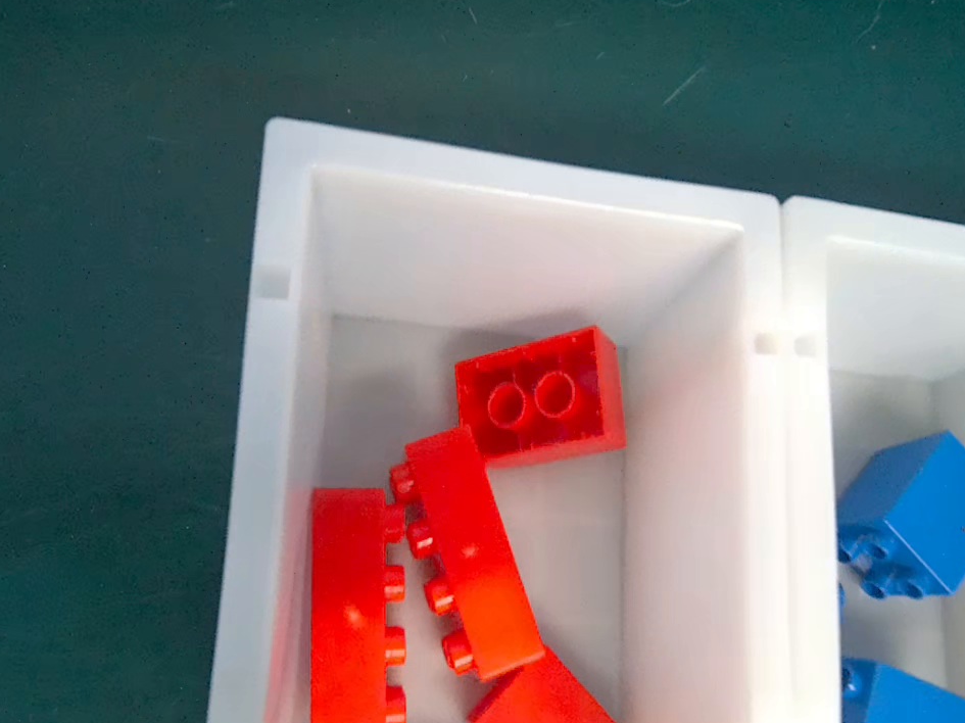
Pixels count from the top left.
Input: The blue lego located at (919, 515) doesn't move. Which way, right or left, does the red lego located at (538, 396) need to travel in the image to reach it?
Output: right
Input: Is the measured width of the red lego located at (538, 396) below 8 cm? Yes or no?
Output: yes
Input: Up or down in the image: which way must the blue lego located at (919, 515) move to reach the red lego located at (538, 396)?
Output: up
